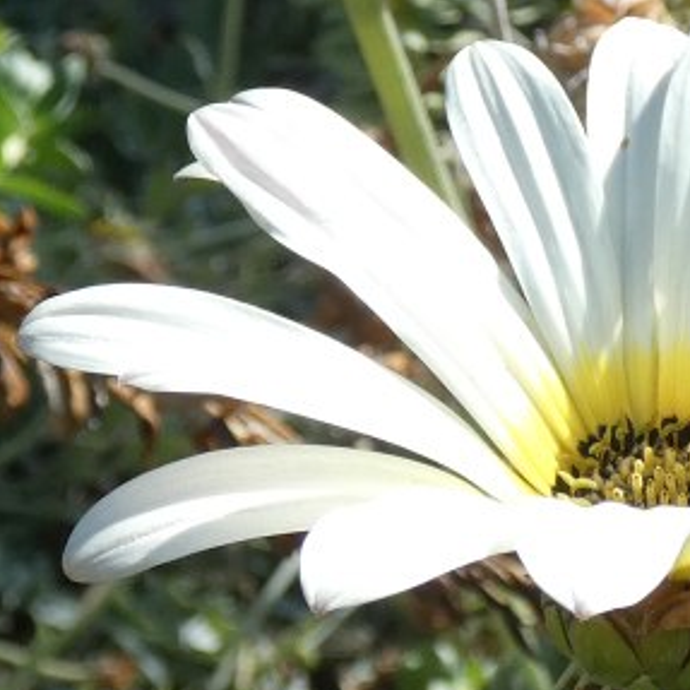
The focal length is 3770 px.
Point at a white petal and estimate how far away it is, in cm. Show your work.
Position in the image: (251, 366)
Endpoints: (34, 308), (525, 491)
Size in the image = sqrt((525 - 34)^2 + (491 - 308)^2) = 524 px
Physical size ≈ 3.1 cm
Depth = focal length * physical size / size in the image = 3770 * 3.1 / 524 = 22.3 cm
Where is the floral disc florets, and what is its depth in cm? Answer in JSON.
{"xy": [664, 467], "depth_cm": 26.4}
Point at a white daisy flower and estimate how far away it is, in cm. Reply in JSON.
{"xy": [628, 311], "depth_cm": 26.4}
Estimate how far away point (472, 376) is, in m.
0.25
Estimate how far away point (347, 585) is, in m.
0.20
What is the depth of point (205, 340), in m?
0.22
